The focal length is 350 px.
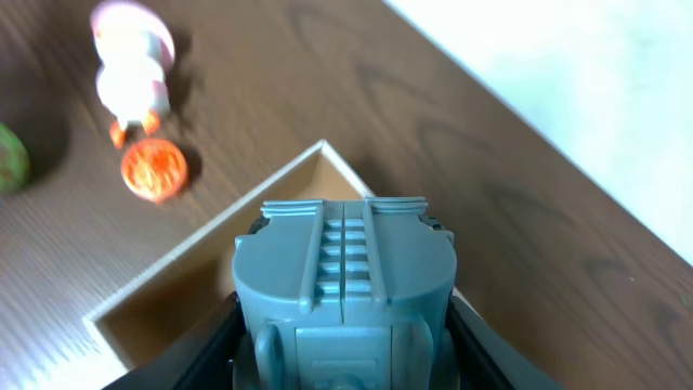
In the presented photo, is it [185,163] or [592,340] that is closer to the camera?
[185,163]

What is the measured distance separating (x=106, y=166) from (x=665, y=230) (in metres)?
0.60

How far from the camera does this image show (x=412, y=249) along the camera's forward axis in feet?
0.27

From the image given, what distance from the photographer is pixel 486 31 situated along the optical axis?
1.235 ft

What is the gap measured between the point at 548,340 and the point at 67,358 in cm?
43.5

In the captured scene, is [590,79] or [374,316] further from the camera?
[590,79]

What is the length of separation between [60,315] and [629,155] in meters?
0.56

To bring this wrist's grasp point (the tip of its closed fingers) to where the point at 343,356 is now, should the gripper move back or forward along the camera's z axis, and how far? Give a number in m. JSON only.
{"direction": "back", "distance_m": 0.026}

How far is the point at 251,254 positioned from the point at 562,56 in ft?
1.25

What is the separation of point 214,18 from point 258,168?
181 millimetres

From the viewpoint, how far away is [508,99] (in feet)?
1.37

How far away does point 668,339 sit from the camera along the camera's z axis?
0.38 m

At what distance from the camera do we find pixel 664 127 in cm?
32.4

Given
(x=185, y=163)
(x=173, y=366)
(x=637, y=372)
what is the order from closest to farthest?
(x=173, y=366), (x=185, y=163), (x=637, y=372)

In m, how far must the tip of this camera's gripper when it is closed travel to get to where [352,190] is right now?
0.18

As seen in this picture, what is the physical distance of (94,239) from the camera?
303 mm

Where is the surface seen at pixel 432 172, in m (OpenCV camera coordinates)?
(0.097, -0.022, 0.381)

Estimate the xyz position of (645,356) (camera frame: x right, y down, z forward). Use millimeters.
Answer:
(320, 173, 369)

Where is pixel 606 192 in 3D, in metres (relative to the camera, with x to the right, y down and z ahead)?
(0.315, -0.001, 0.416)

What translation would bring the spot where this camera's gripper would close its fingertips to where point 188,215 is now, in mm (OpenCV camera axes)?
(-142, -15, 228)

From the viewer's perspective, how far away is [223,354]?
0.07 metres

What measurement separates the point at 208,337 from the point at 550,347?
391 mm

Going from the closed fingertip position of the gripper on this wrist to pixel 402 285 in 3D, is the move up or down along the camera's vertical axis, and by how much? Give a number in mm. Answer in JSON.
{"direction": "up", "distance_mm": 17}

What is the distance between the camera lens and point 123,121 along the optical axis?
31.2cm

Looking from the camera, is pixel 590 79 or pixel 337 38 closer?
pixel 590 79

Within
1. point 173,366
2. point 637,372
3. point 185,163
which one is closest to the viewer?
point 173,366

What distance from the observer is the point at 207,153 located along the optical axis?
1.121 ft
